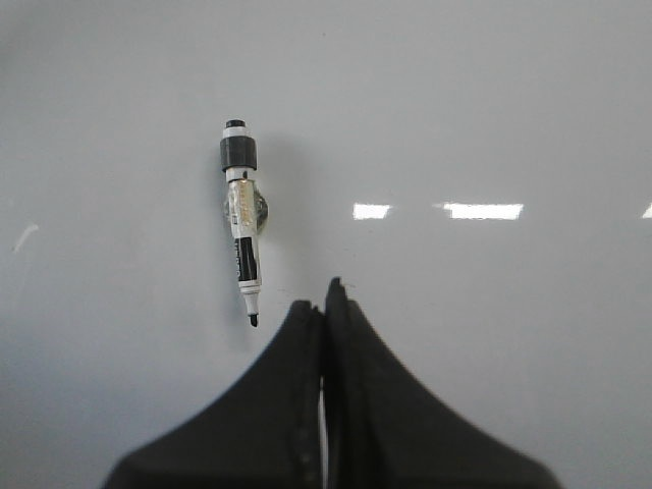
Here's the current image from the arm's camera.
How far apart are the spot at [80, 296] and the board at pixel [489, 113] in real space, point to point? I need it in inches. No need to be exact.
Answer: 13 in
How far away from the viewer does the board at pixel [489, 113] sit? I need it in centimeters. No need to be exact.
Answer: 37 cm
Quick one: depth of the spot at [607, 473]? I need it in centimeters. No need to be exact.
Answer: 35 cm
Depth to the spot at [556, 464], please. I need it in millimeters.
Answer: 350 mm
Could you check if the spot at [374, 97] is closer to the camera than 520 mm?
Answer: yes
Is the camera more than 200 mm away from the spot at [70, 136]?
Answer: yes
